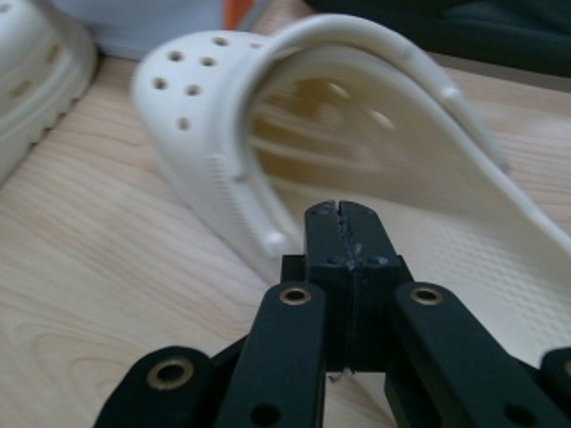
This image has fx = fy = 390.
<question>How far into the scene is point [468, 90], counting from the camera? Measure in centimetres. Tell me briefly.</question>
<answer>Point [468, 90] sits about 22.7 cm away.</answer>
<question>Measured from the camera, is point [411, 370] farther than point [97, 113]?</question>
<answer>No.</answer>
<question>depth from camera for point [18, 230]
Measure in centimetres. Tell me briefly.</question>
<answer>It's about 25.8 cm away.</answer>
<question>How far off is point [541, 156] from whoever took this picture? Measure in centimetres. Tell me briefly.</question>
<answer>19.5 cm or so.</answer>
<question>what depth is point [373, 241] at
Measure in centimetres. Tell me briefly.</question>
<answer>Close to 8.6 cm.</answer>
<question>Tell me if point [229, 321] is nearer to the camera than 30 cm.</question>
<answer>Yes.</answer>
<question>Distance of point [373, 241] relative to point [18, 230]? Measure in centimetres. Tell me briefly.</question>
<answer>Approximately 25.7 cm.</answer>
